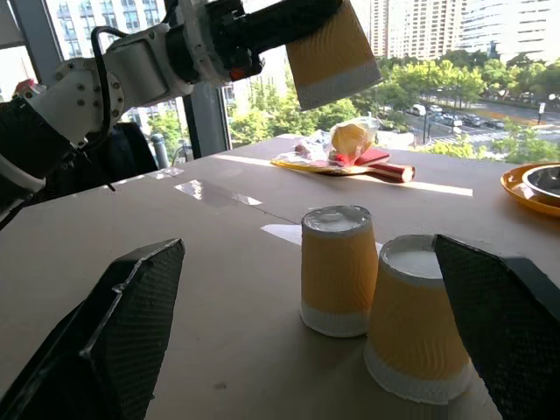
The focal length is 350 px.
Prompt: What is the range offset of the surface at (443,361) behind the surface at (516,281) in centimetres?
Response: About 13.8 cm

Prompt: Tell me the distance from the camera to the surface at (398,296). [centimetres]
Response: About 20.5 cm

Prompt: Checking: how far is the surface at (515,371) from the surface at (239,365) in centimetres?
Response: About 21.9 cm

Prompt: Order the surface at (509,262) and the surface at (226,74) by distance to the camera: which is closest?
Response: The surface at (509,262)

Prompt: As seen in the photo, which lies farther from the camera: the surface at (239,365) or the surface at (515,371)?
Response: The surface at (239,365)

